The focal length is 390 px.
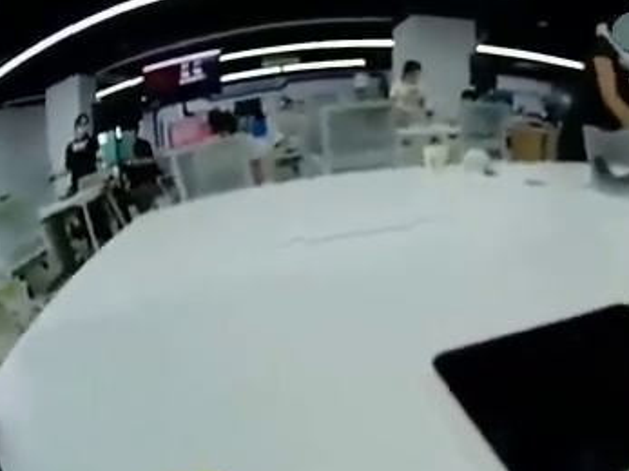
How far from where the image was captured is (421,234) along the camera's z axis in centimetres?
57.4

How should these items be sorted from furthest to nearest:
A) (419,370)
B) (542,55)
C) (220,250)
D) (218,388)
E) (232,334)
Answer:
(542,55) > (220,250) > (232,334) > (218,388) > (419,370)

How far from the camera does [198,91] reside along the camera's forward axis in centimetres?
291.8

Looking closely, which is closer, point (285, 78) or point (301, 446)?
point (301, 446)

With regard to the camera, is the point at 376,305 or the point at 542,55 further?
the point at 542,55

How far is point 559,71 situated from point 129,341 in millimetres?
6214

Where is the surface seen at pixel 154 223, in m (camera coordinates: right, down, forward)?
(-0.448, -0.051, 1.009)

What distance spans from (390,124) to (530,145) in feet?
7.16

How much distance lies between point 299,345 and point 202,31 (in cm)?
605.7

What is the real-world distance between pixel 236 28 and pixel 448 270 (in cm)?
586.9

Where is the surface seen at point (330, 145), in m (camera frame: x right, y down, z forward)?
(0.080, -0.570, 2.430)

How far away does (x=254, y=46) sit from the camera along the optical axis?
17.795 ft

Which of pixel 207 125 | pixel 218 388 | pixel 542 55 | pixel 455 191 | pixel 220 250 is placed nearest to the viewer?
pixel 218 388

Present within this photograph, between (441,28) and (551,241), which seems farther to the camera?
(441,28)

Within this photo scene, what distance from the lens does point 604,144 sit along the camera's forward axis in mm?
1269

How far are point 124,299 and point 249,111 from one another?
570.0 cm

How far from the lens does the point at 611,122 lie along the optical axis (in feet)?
4.01

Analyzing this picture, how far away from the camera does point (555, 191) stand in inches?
31.72

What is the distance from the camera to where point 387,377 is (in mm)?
273

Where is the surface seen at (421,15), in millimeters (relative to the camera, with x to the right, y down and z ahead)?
(1272, -3377, 4992)

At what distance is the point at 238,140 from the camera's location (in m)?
2.39

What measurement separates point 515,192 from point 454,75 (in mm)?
5078

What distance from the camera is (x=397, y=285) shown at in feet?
1.38
